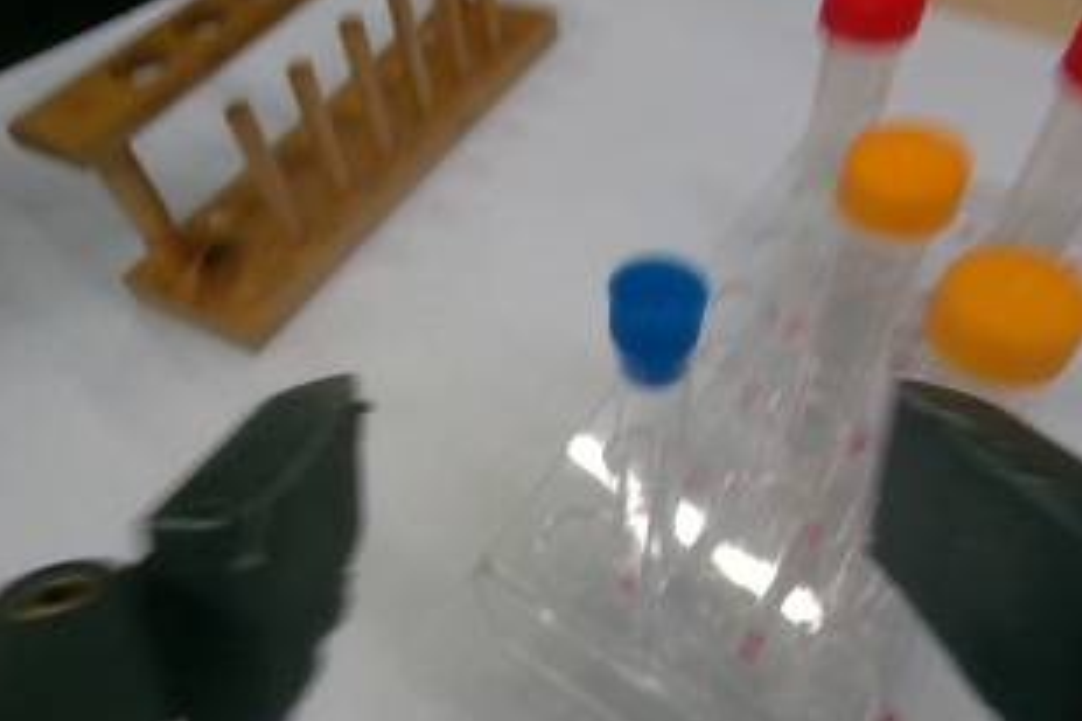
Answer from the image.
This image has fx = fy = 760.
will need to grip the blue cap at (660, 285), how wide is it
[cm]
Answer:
1.4 centimeters
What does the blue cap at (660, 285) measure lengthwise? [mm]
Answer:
21 millimeters
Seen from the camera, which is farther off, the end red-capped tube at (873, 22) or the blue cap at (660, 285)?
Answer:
the end red-capped tube
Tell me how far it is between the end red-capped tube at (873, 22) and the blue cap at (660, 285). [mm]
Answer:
84 millimeters
